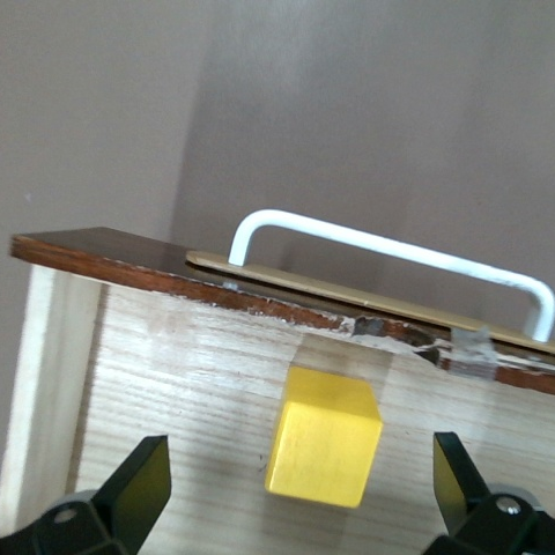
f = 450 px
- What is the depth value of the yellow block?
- approximately 0.211 metres
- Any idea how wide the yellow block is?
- approximately 0.048 metres
